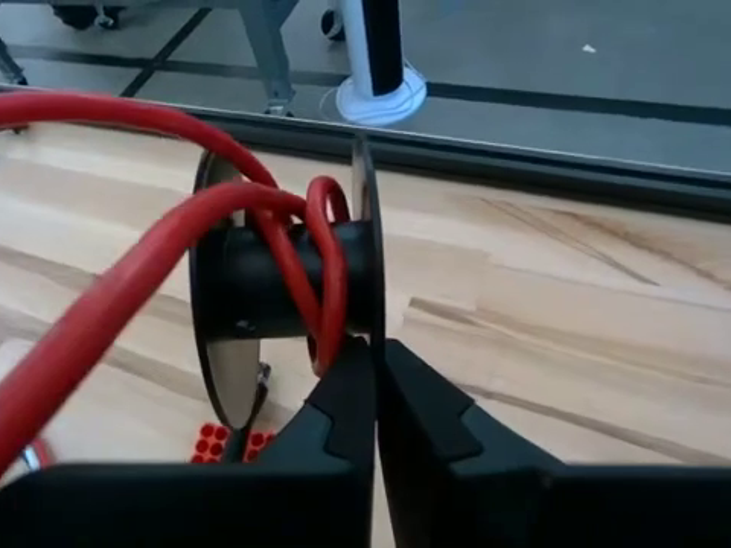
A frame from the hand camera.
How far back from the lens is the point at x=643, y=72, in cm?
158.5cm
Which has the larger depth value, the point at x=319, y=169 or the black spool at x=279, y=291?
The point at x=319, y=169
Compare the depth of the point at x=521, y=512 and the point at x=200, y=57. Which is farther?
The point at x=200, y=57
Could you figure out which of the point at x=485, y=172 and the point at x=588, y=125 is farther away?
The point at x=588, y=125
What distance is there between the black spool at x=279, y=291 and the point at x=693, y=318, in cm?
25.6cm
i need the depth for the point at x=693, y=318
Answer in cm.
27.6cm
